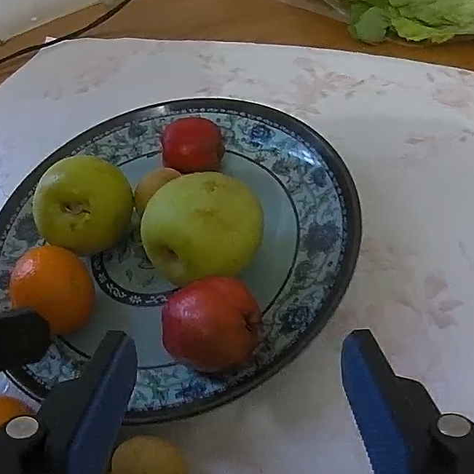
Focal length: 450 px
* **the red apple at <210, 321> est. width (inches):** 1.3
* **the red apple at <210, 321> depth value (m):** 0.138
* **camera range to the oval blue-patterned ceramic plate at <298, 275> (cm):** 17.4
